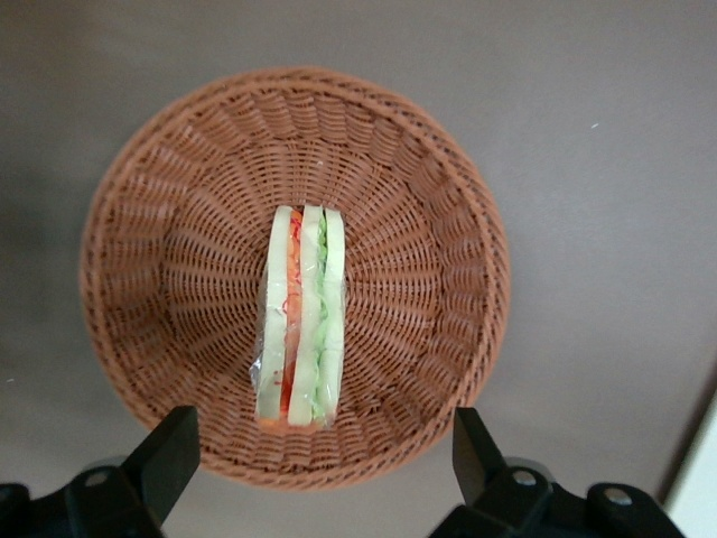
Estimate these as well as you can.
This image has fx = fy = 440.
1. I'm about to grab the basket at (147, 270). How wide is it? Measure in cm.
28.9 centimeters.
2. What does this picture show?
A wrapped sandwich lies in a brown woven basket on a grey surface, with two black gripper fingers at the bottom of the view.
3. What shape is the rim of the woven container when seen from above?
The rim is round.
